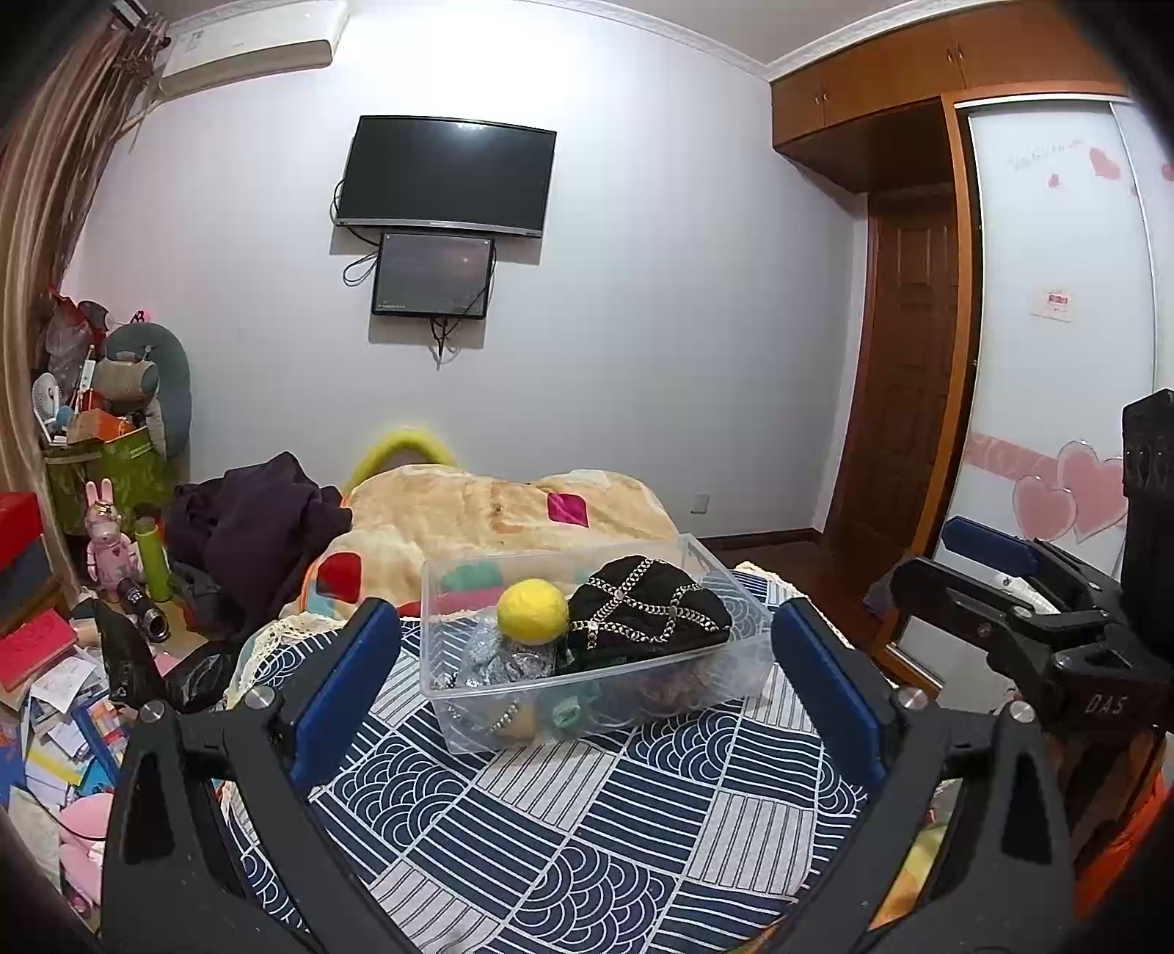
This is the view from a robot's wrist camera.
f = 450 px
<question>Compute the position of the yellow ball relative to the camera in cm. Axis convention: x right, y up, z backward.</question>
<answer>(-3.6, -8.7, -28.5)</answer>
